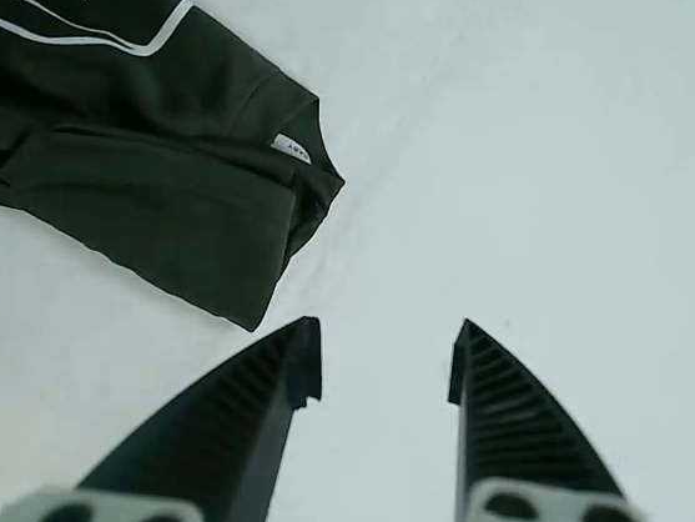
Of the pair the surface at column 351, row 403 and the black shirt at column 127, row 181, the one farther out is the surface at column 351, row 403.
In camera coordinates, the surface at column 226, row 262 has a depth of two hundred sixty-one millimetres.
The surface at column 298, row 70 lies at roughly two hundred eighty millimetres from the camera.
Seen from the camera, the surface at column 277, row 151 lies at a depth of two hundred sixty-nine millimetres.
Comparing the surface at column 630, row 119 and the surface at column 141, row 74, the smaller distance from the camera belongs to the surface at column 141, row 74.
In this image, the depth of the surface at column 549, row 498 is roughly seventy-seven millimetres.
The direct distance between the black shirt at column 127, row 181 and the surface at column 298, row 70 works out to one hundred millimetres.
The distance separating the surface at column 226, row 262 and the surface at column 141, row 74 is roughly eighty-nine millimetres.
